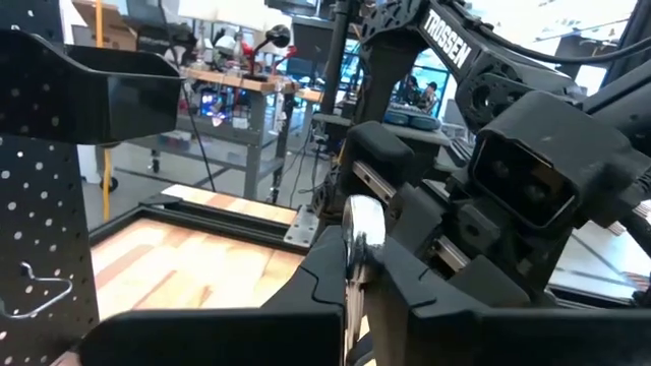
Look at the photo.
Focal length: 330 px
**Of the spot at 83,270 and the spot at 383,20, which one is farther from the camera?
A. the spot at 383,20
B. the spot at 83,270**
A

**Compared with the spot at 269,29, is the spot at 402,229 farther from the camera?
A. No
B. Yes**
A

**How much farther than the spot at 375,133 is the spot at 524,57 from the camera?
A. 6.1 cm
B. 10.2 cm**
A

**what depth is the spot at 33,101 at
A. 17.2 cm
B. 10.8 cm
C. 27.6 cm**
A

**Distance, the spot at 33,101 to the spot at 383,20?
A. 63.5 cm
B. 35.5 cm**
B

